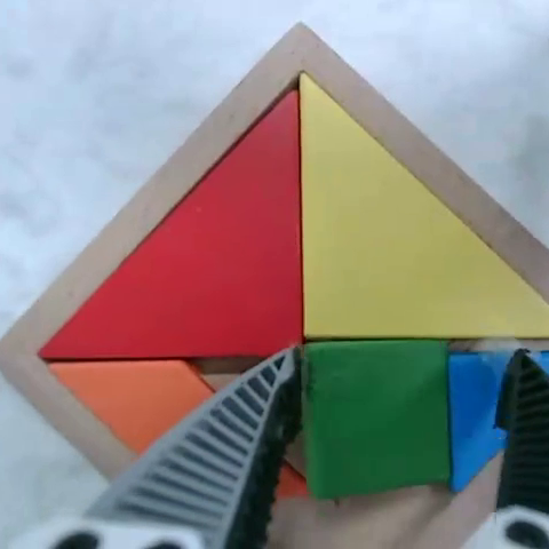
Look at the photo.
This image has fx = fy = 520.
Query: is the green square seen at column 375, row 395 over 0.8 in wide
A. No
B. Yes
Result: B.
